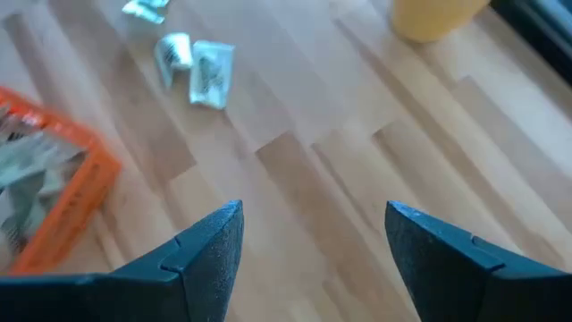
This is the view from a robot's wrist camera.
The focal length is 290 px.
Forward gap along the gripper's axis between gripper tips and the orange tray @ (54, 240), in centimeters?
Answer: 6.9 cm
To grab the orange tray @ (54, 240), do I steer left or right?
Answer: left
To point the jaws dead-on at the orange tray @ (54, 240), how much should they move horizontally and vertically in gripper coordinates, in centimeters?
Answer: left 17.2 cm, down 6.3 cm
